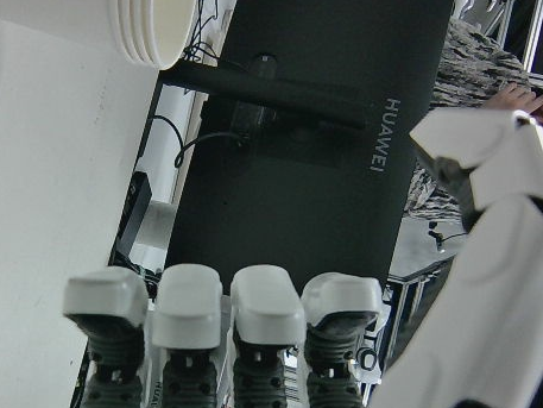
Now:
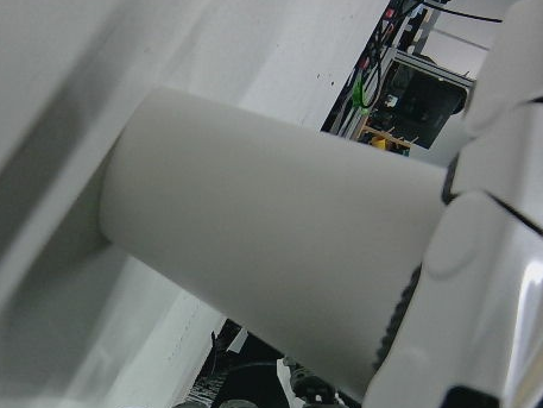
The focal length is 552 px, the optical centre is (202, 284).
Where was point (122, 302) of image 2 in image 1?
[10, 56]
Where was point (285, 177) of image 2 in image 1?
out of view
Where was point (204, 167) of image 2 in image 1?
out of view
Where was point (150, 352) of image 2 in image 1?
[66, 107]
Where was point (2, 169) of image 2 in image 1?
out of view
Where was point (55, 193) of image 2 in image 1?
out of view
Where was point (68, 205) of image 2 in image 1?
out of view
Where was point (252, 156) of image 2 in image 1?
out of view
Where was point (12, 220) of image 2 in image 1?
out of view
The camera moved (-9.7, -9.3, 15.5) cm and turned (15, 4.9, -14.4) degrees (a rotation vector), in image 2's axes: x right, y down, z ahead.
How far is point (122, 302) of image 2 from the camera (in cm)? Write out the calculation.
Match in image 1: (10, 56)
Lens distortion: small
Corrected for the turn = (10, 56) rotated by (-15, -4.9, 14.4) degrees = (16, 163)
Parallax in y = 163 - 302 = -139 px
Pixels from centre = 163 - 284 = -121 px
Depth = (focal length * move down - pixels from centre * move ahead) / parallax = (552 * (-9.3) - (-121) * 15.5) / (-139) = (-5133.6 - (-1875.5)) / (-139) = -3258.1 / (-139) = 23.4 cm
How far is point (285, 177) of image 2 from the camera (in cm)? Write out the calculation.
Match in image 1: out of view, so can't triangulate
Depth by eye: about 12.9 cm
